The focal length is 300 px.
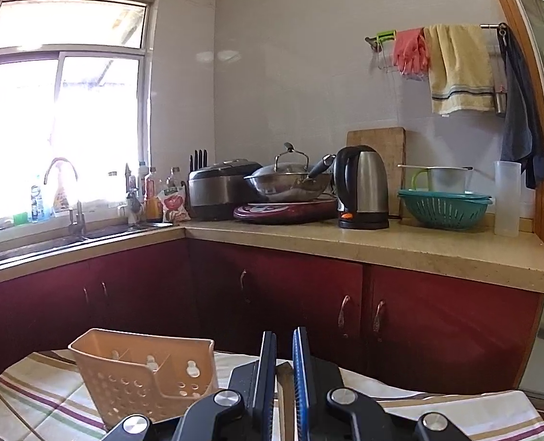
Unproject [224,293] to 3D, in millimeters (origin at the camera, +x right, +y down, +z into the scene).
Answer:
(-160, 240, 952)

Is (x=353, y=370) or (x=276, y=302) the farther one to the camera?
(x=276, y=302)

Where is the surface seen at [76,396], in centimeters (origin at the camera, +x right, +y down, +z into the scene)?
(-34.6, 28.4, 35.7)

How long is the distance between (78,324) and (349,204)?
90.5 centimetres

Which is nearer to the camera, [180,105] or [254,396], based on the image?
[254,396]

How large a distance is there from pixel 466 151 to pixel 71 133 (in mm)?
1818

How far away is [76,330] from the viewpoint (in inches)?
29.46

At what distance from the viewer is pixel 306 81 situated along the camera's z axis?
1318mm

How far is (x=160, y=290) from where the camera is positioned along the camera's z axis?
99.9 centimetres

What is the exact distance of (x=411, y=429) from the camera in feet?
0.194

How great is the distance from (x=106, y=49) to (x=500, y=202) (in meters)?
2.007

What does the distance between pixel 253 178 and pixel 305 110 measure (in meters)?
0.523

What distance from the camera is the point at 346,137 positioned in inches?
47.66

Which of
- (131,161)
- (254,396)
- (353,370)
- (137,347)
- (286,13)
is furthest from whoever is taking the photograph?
(131,161)

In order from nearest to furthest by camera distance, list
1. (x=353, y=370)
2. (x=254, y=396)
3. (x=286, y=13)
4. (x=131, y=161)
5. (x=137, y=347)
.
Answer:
1. (x=254, y=396)
2. (x=137, y=347)
3. (x=353, y=370)
4. (x=286, y=13)
5. (x=131, y=161)

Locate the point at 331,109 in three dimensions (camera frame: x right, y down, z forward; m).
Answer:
(0.258, -0.507, 1.246)

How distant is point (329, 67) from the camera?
121.9cm

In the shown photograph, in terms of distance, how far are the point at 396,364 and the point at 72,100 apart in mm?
1862

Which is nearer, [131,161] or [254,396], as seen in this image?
[254,396]

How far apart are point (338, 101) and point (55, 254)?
1226 mm

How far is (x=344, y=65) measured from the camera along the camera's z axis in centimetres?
116.5

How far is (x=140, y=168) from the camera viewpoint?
4.780 feet

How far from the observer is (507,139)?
682mm
